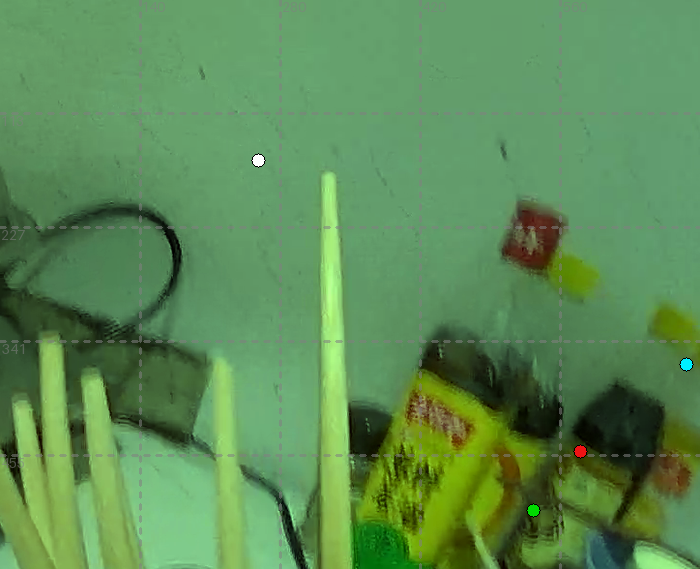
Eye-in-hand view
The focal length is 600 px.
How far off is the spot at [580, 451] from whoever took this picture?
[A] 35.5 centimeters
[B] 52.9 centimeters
[A]
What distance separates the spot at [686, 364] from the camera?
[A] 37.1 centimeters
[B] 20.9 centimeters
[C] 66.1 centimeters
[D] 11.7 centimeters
[A]
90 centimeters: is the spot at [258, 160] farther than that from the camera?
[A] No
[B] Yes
[A]
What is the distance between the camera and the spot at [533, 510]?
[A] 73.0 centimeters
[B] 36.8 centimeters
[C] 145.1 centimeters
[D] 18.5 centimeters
[B]
